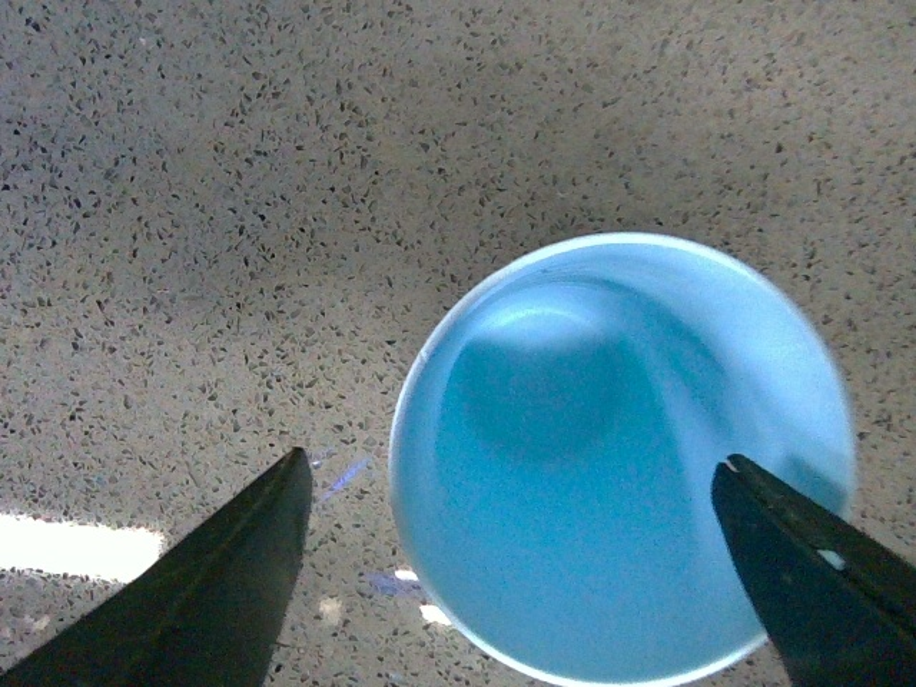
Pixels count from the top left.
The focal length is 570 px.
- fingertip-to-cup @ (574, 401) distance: 7.7 centimeters
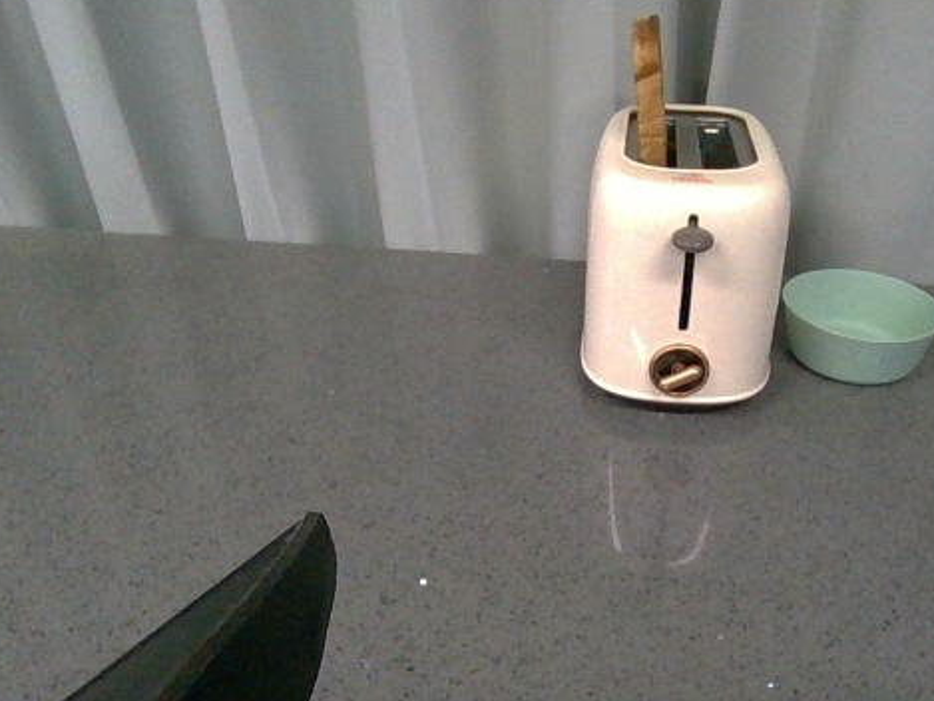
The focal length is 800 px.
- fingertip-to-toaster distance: 38.5 centimeters
